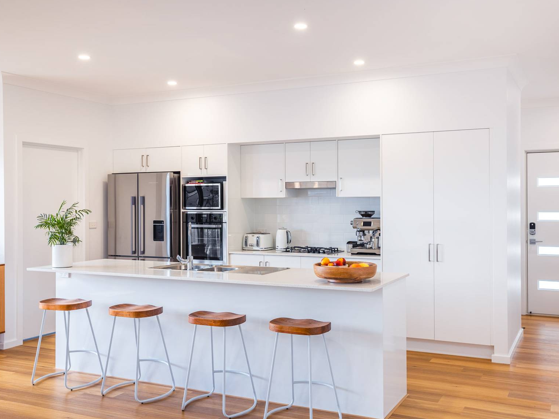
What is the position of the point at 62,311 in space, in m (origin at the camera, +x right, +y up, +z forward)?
(-1.87, -0.88, 4.57)

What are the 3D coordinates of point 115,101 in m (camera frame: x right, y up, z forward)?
(-1.94, 1.29, 6.24)

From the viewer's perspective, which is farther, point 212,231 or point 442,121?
point 212,231

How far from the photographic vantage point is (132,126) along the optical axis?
244 inches

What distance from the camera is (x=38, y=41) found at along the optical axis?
13.6 feet

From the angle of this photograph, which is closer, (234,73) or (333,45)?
(333,45)

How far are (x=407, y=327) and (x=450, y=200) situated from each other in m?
1.26

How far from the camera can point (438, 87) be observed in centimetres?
476

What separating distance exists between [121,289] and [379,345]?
6.92ft

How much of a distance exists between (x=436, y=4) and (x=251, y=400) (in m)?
2.94

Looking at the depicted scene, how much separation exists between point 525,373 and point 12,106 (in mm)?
5264

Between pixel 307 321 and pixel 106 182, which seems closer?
pixel 307 321

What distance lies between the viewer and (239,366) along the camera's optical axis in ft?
12.3

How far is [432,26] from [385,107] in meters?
1.26

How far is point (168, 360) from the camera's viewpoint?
386 cm

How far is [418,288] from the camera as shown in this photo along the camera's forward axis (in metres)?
4.88

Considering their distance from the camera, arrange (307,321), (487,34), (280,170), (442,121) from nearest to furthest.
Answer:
(307,321) → (487,34) → (442,121) → (280,170)

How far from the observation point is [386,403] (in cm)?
331

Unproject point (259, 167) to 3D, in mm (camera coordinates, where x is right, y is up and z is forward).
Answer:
(-220, 467, 5829)

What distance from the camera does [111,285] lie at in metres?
4.25

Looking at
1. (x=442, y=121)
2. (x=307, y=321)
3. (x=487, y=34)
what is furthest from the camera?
(x=442, y=121)

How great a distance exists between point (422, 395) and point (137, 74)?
3.88 meters

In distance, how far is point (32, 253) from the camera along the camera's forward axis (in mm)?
5451
